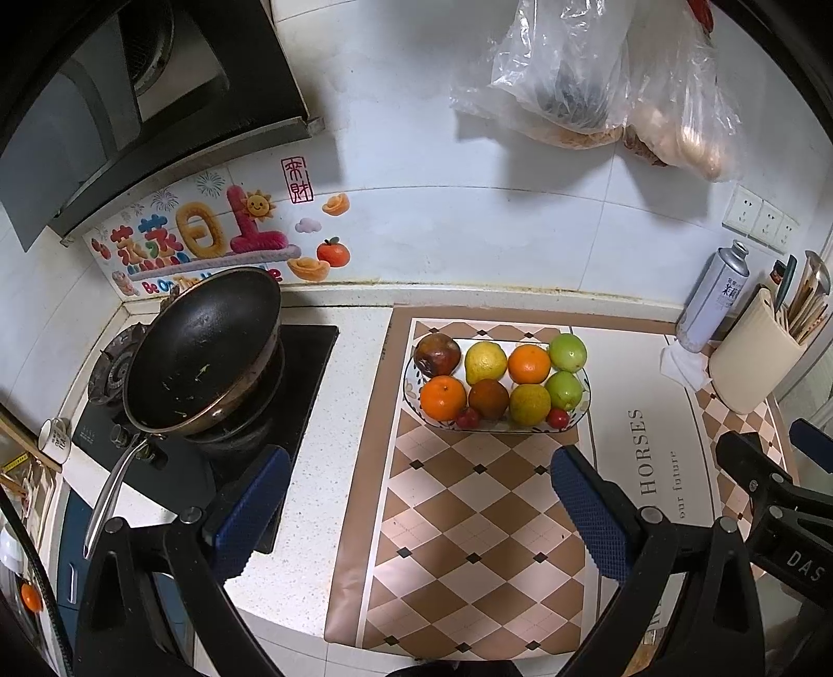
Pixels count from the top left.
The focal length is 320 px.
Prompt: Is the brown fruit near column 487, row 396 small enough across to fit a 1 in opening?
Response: no

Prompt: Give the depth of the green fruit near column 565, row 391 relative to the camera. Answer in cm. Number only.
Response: 39.5

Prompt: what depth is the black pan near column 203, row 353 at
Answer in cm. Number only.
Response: 47.3

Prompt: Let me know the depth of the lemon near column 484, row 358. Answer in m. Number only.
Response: 0.430

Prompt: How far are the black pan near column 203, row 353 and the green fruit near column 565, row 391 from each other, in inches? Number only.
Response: 23.0

